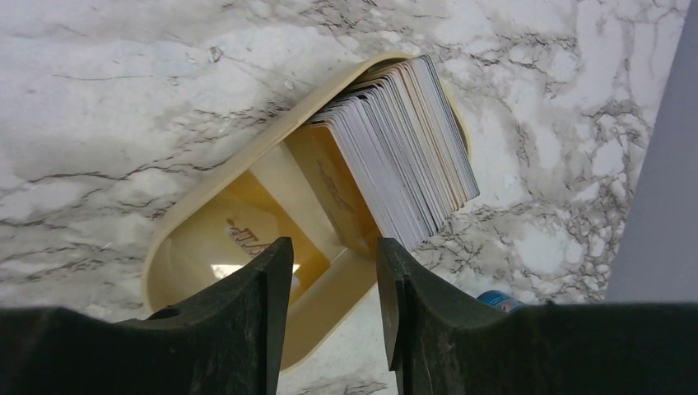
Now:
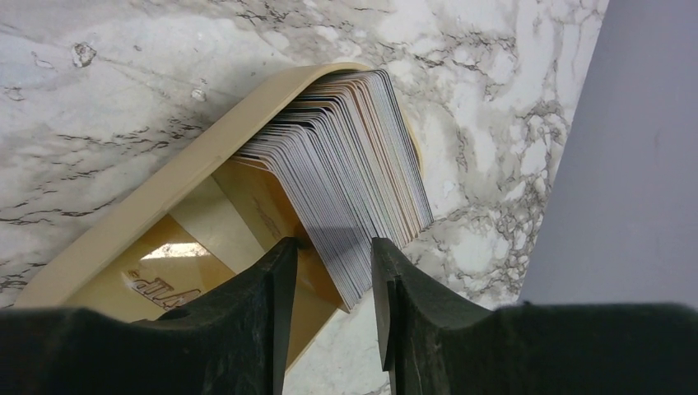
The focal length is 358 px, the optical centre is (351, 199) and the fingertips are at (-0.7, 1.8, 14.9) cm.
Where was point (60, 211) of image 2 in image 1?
[192, 166]
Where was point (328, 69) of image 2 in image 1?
[382, 57]
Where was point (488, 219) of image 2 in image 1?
[556, 218]
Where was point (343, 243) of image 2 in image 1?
[392, 202]
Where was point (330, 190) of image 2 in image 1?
[380, 151]
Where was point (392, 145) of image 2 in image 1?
[436, 120]
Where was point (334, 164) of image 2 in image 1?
[384, 129]
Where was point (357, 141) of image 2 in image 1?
[404, 112]
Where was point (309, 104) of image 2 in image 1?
[366, 83]
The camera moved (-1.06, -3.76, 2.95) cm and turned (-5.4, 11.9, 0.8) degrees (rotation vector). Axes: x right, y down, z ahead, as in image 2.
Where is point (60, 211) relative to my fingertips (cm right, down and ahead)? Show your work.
Match in image 1: (192, 166)
Lens distortion: small
Corrected for the turn = (192, 166) rotated by (5.4, -11.9, -0.8) degrees = (88, 128)
Parallax in y = 128 - 211 = -83 px
Pixels from centre = 128 - 199 = -71 px
Depth = (focal length × move down - pixels from centre × move ahead) / parallax = (358 × (-3.76) - (-71) × 2.95) / (-83) = (-1346.08 - (-209.45)) / (-83) = -1136.63 / (-83) = 13.7 cm
Right of the camera ≈ -11.3 cm
Down from the camera ≈ 0.5 cm
From the fingertips = (right, down, depth) - fingertips = (-11.3, 0.5, 13.7) - (-0.7, 1.8, 14.9) = (-10.6, -1.3, -1.2) cm
If I closed now, would that point be between the fingertips? no
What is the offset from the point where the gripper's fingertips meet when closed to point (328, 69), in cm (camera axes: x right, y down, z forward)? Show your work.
Match in image 1: (382, 57)
Lens distortion: small
Corrected for the turn = (382, 57) rotated by (5.4, -11.9, -0.8) degrees = (305, 16)
Parallax in y = 16 - 69 = -53 px
Pixels from centre = 16 - 199 = -183 px
Depth = (focal length × move down - pixels from centre × move ahead) / parallax = (358 × (-3.76) - (-183) × 2.95) / (-53) = (-1346.08 - (-539.85)) / (-53) = -806.23 / (-53) = 15.2 cm
Right of the camera = (x - centre x) × depth / focal length = (328 - 351) × 15.2 / 358 = -1.0 cm
Down from the camera = (y - centre y) × depth / focal length = (69 - 199) × 15.2 / 358 = -5.5 cm
From the fingertips = (right, down, depth) - fingertips = (-1.0, -5.5, 15.2) - (-0.7, 1.8, 14.9) = (-0.3, -7.3, 0.3) cm
If I closed now, would that point be between the fingertips? no
